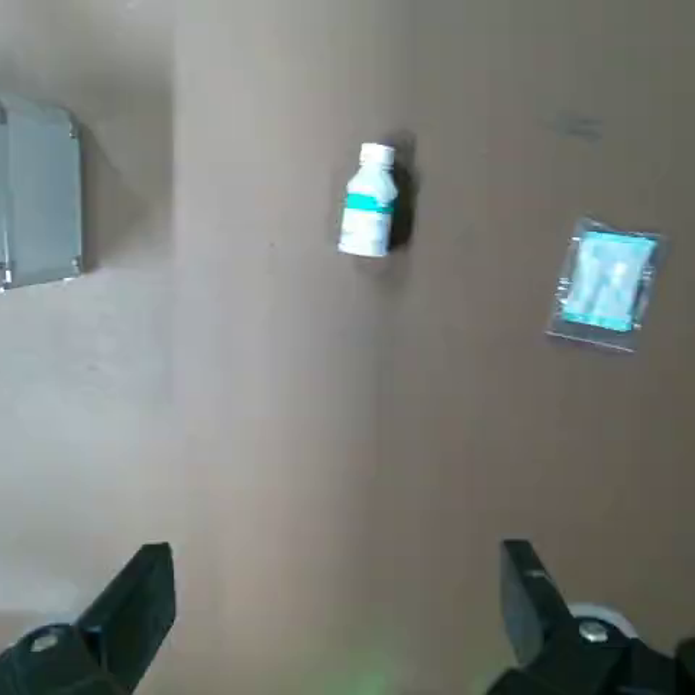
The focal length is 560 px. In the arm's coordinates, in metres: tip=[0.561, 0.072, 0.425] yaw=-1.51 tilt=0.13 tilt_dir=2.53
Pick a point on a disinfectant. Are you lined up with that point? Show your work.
Disinfectant: at (372, 188)
Spot straight below the gripper: (399, 312)
Offset right in the picture ≈ -0.022 m
Offset up in the picture ≈ 0.119 m
Picture right, in the arm's axes = (cos(yaw), sin(yaw)) = (cos(-1.51), sin(-1.51)) = (0.061, -0.998)
Picture up, in the arm's axes = (-sin(yaw), cos(yaw)) = (0.998, 0.061)
Move = offset right × picture right + offset up × picture up = -0.022 × (0.061, -0.998) + 0.119 × (0.998, 0.061) = (0.117, 0.029) m
Goal = tip + move = (0.561, 0.072) + (0.117, 0.029) = (0.678, 0.101) m
Distance to move = √(0.117² + 0.029²) = 0.121 m
Lined up (within 0.02 m)? 0.121 ≥ 0.02, so no
